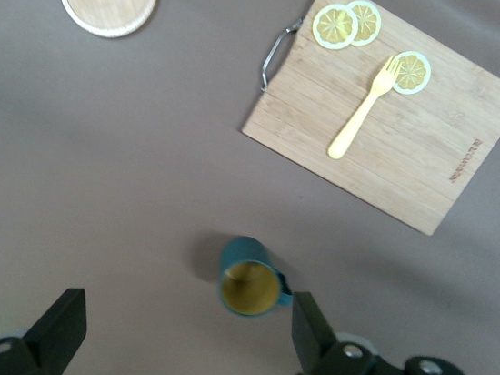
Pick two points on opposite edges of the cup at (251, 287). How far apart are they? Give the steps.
True size ≈ 11.3 cm
Edges: (232, 241), (263, 313)
Size in the image = √((263 - 232)² + (313 - 241)²) = 78 px
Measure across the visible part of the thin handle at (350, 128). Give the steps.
True size ≈ 10.3 cm
Edges: (331, 157), (373, 95)
Size in the image = √((373 - 331)² + (157 - 95)²) = 75 px
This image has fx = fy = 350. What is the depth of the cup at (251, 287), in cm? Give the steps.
Depth = focal length × true size / size in the image = 350 × 11.3 / 78 = 50.7 cm
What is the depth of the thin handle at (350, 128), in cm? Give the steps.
Depth = focal length × true size / size in the image = 350 × 10.3 / 75 = 48.1 cm
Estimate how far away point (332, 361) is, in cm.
10.0
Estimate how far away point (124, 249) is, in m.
0.55
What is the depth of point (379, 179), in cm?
51.5
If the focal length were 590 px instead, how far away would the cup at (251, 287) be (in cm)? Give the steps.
Depth = focal length × true size / size in the image = 590 × 11.3 / 78 = 85.5 cm
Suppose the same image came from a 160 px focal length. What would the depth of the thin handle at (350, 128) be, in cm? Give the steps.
Depth = focal length × true size / size in the image = 160 × 10.3 / 75 = 22.0 cm
